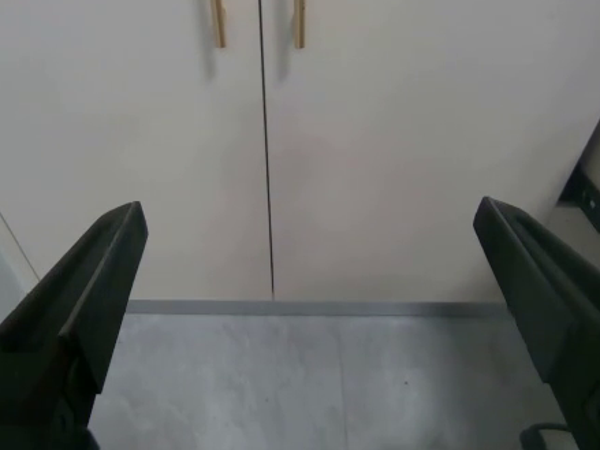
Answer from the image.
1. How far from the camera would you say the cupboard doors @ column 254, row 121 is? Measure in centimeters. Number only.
52.5
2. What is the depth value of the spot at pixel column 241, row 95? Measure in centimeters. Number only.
50.3
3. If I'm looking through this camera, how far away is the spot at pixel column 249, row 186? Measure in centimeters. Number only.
58.9
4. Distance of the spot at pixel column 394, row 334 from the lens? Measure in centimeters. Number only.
82.6
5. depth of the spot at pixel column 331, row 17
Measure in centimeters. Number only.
45.0
